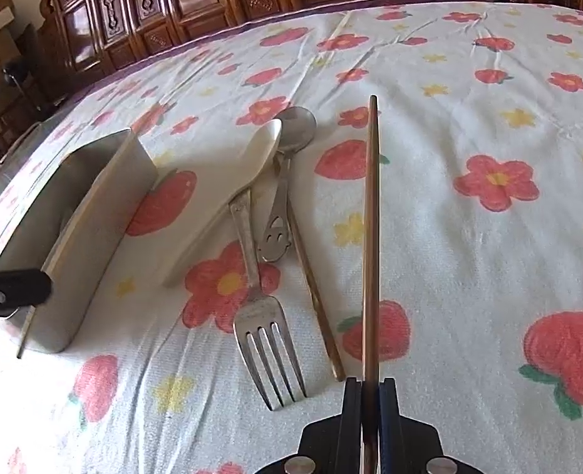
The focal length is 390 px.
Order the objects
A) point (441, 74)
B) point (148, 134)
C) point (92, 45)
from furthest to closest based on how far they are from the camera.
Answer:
point (92, 45), point (148, 134), point (441, 74)

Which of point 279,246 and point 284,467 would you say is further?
point 279,246

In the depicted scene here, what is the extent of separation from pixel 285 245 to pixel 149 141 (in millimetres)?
293

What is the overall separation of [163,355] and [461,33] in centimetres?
47.0

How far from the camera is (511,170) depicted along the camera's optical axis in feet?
0.726

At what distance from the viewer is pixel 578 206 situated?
18.5cm

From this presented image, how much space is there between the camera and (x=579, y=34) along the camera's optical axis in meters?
0.354

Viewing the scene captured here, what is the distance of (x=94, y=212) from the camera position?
286mm

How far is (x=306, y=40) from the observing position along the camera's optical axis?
51.2cm

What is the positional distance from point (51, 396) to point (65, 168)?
0.247 m

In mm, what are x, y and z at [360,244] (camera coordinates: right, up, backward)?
(39, -4, -219)

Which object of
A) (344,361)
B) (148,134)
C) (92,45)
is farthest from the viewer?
(92,45)

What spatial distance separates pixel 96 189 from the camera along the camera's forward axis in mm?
289

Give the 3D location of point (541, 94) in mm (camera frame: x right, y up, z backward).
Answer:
(210, 137, -274)

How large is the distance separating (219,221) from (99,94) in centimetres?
73.7

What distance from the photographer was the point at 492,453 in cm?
12.1

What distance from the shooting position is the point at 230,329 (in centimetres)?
21.0

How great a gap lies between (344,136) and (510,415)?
0.773ft

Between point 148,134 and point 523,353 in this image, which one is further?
point 148,134

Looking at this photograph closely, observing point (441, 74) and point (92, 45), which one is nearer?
point (441, 74)

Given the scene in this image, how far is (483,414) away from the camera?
0.439 ft

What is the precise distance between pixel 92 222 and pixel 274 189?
15.0cm

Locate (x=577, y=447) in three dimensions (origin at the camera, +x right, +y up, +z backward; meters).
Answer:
(0.114, -0.084, -0.107)
